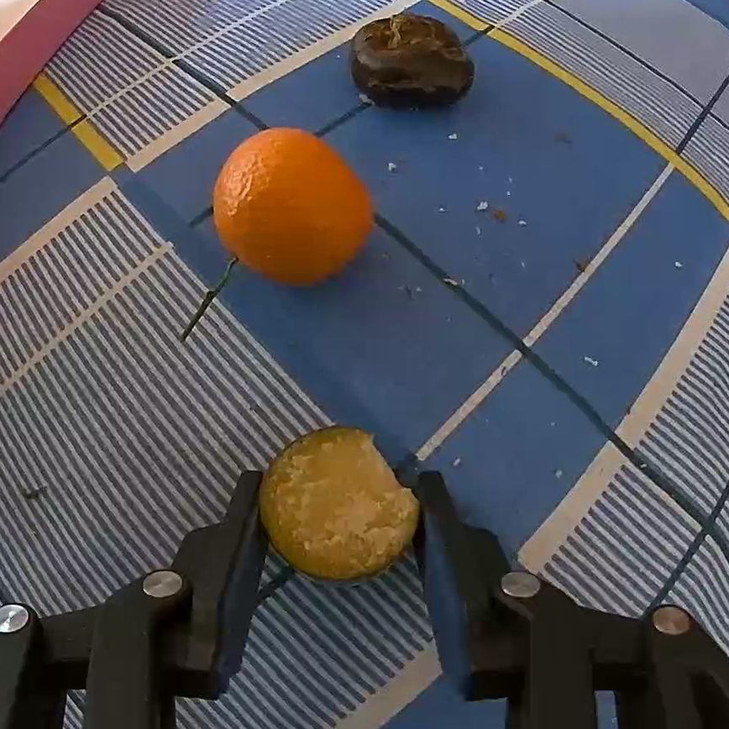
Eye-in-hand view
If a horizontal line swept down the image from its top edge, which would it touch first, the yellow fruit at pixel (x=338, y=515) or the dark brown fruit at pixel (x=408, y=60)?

the dark brown fruit

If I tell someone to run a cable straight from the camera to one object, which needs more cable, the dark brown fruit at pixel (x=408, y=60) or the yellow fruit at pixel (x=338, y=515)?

the dark brown fruit

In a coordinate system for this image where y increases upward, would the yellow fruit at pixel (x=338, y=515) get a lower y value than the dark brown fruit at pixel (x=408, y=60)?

yes

